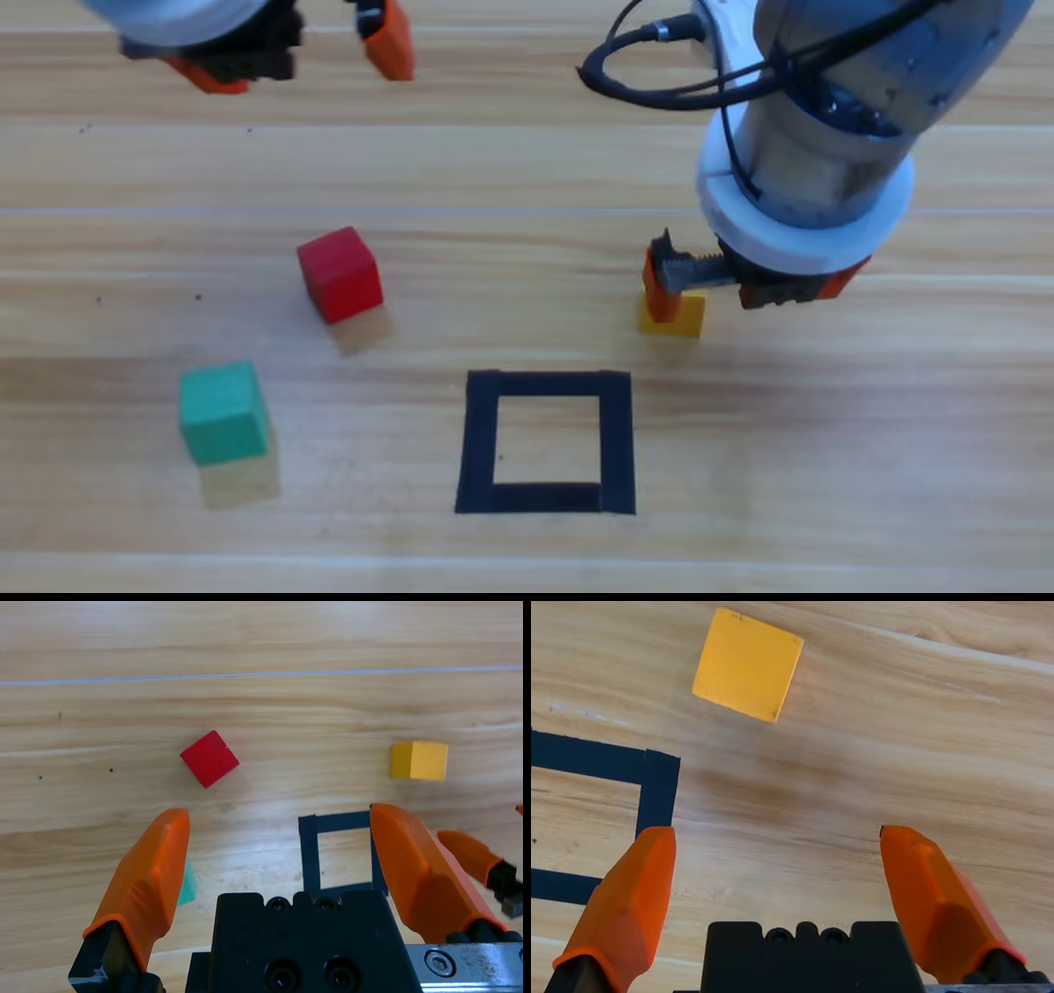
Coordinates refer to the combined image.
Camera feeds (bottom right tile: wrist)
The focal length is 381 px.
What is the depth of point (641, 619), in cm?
19.4
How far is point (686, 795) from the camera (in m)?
0.219
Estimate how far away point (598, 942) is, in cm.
8.9
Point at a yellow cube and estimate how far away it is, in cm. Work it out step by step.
Pixel: (747, 662)
Opposite edges: (702, 650), (791, 681)
Span in the image = √((791 − 702)² + (681 − 650)²) = 94 px
Physical span ≈ 4.0 cm
Depth = focal length × physical span / span in the image = 381 × 4.0 / 94 = 16.2 cm
